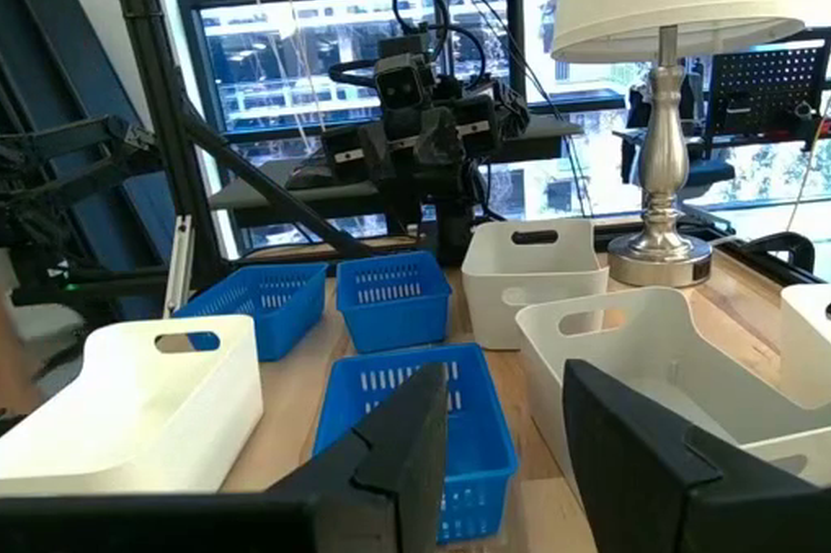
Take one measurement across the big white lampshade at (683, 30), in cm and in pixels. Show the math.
Real span ~ 25.1 cm
Edge pixels: (555, 30), (800, 30)
Apparent span = 800 - 555 = 245 px
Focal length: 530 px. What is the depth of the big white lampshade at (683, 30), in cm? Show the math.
Distance from the camera = focal length * real span / apparent span = 530 * 25.1 / 245 = 54.3 cm
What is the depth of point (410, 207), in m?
0.718
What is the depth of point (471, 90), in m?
0.597
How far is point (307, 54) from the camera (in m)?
3.103
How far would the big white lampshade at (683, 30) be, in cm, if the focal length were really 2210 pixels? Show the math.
Distance from the camera = focal length * real span / apparent span = 2210 * 25.1 / 245 = 226.4 cm
